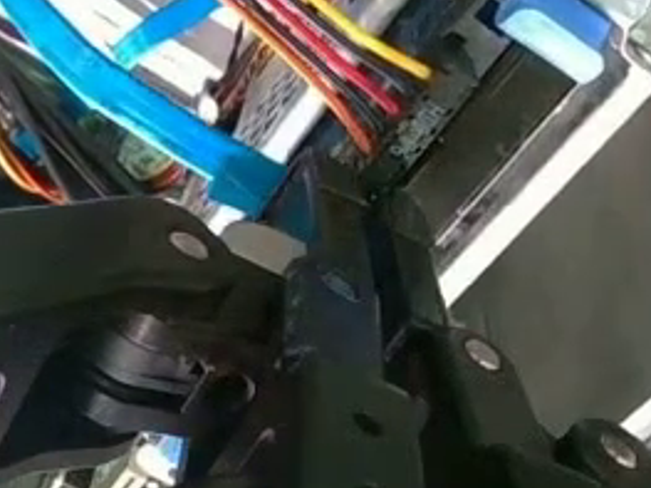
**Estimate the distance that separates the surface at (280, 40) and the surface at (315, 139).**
22 millimeters.

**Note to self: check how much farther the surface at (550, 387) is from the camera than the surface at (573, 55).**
97 millimeters.

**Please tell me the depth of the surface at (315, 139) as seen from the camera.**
171 millimeters.

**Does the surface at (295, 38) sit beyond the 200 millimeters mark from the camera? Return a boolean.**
False

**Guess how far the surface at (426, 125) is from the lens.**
159 millimeters.

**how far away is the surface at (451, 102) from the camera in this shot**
158 millimeters.

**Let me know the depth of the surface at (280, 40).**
154 millimeters.

